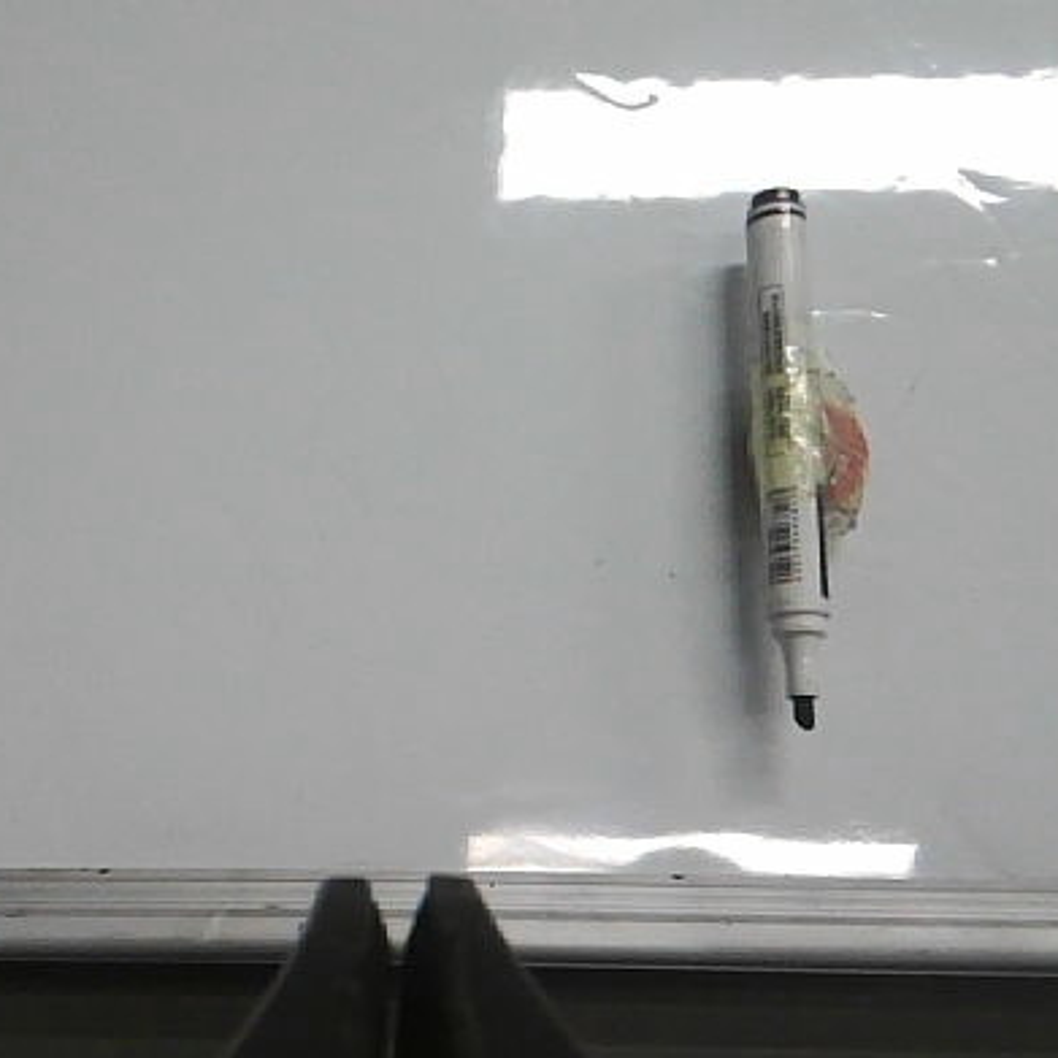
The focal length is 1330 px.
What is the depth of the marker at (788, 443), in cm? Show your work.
Real span ~ 13.5 cm
Edge pixels: (780, 190), (797, 720)
Apparent span = sqrt((797 - 780)**2 + (720 - 190)**2) = 530 px
Depth = focal length * real span / apparent span = 1330 * 13.5 / 530 = 33.9 cm
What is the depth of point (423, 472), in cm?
34.5
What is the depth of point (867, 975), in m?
0.316
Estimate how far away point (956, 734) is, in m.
0.330
